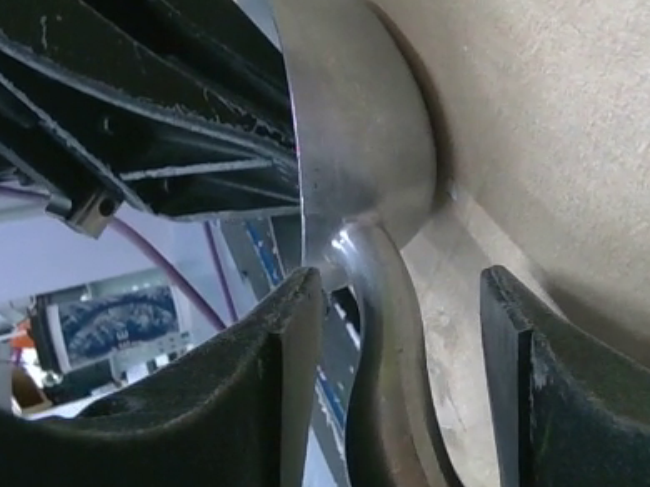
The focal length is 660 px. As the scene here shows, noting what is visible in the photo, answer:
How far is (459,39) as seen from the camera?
0.518 feet

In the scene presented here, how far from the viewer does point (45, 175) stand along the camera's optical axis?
196 mm

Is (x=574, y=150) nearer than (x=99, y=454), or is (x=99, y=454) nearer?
(x=99, y=454)

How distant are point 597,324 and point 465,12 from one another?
0.258 ft

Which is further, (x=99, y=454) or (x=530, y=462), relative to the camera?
(x=530, y=462)

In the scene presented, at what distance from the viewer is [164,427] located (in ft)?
0.209

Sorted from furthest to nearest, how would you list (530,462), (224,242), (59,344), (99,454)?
1. (59,344)
2. (224,242)
3. (530,462)
4. (99,454)

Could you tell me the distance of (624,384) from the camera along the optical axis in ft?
0.257

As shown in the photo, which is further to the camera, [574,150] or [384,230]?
[384,230]

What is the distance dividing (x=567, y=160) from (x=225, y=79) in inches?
3.79

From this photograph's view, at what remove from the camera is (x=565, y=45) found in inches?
4.79

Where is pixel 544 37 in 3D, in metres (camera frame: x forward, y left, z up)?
(0.127, -0.044, 0.042)

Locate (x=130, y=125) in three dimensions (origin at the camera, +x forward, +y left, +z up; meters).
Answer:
(0.192, 0.055, 0.034)

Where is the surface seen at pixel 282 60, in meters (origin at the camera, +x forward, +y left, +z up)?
(0.175, 0.011, 0.049)

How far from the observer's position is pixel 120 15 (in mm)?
178

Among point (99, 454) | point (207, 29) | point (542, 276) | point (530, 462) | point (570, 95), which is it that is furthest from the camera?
point (207, 29)

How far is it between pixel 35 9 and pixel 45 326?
74.7cm

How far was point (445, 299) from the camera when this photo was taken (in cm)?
19.8

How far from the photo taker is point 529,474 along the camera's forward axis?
8.3cm

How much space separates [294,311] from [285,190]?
0.264 feet

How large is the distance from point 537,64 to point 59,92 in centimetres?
11.9

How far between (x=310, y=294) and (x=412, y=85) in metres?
0.073

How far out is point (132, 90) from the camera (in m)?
0.160
